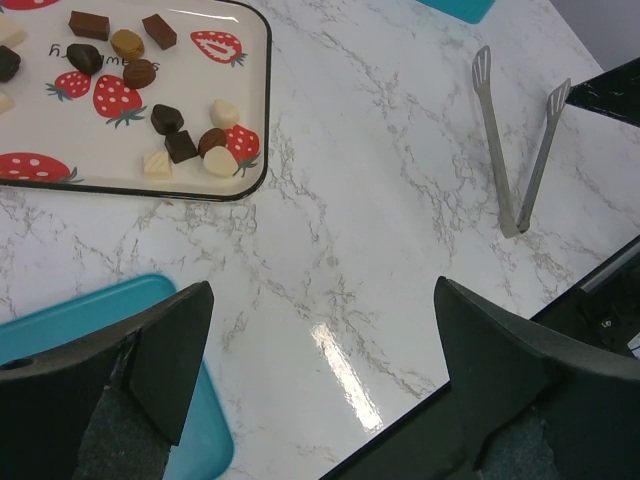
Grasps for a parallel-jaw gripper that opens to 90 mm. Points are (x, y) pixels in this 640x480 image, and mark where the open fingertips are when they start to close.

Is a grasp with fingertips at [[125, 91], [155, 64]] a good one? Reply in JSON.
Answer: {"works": true}

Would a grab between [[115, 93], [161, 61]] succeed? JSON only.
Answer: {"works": true}

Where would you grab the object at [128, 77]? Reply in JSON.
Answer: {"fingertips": [[111, 67], [169, 84]]}

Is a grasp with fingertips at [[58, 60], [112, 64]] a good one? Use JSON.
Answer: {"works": true}

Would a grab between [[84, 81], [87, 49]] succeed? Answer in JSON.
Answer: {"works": true}

